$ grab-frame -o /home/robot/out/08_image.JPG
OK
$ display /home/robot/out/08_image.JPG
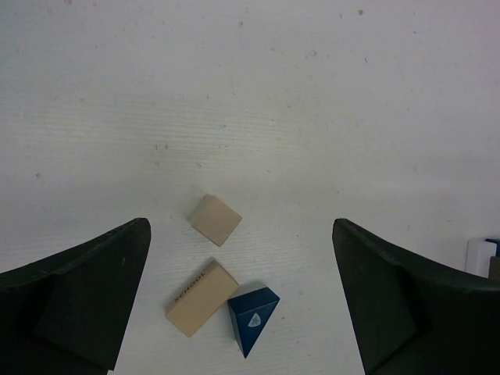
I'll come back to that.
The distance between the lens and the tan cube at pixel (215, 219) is 238 millimeters.
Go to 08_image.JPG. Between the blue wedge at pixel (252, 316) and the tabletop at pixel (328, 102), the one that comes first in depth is the blue wedge.
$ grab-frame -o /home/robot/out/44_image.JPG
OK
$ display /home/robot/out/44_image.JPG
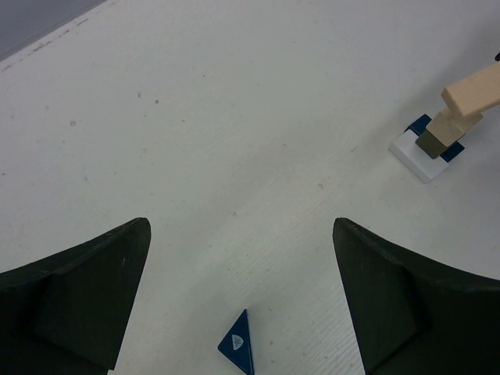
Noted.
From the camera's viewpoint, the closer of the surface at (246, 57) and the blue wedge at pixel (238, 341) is the blue wedge at pixel (238, 341).
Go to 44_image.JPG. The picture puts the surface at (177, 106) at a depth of 388 millimeters.
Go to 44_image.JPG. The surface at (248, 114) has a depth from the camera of 382 millimeters.
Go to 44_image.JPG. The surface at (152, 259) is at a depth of 319 millimeters.
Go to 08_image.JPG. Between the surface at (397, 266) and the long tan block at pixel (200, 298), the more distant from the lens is the long tan block at pixel (200, 298).
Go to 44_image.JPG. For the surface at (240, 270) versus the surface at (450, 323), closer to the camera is the surface at (450, 323).
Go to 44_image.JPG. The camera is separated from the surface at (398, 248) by 102 millimeters.
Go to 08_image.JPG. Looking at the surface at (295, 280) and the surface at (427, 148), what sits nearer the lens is the surface at (295, 280).
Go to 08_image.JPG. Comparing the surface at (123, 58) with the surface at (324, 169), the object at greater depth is the surface at (324, 169).
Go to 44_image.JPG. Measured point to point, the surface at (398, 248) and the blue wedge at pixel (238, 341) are 208 millimeters apart.
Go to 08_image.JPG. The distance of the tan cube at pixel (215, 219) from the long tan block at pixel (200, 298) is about 70 millimeters.
